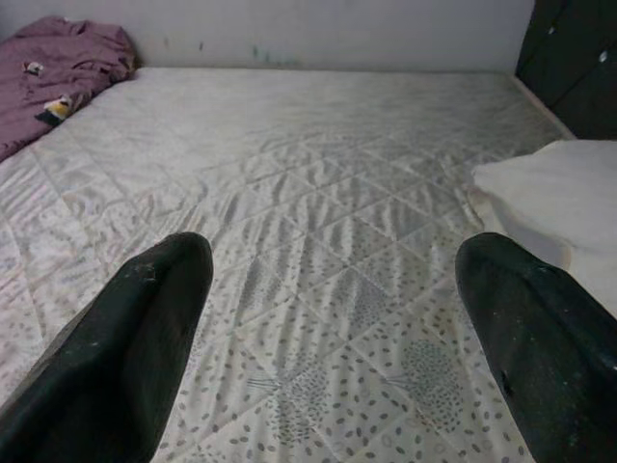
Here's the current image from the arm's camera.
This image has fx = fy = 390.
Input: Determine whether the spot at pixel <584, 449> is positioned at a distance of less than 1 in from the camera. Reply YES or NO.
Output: NO.
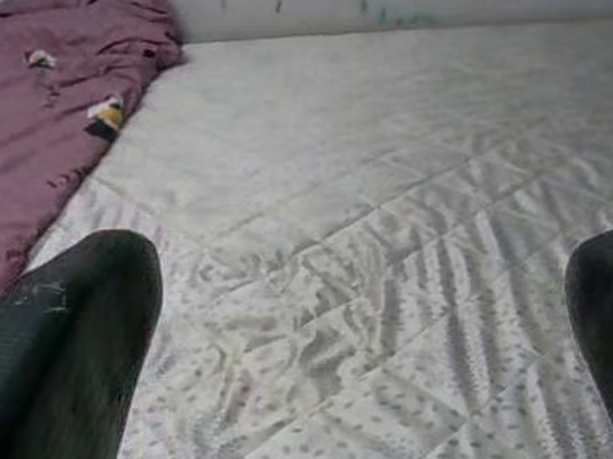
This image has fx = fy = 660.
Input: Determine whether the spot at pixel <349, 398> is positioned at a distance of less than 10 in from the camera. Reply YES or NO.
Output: NO.
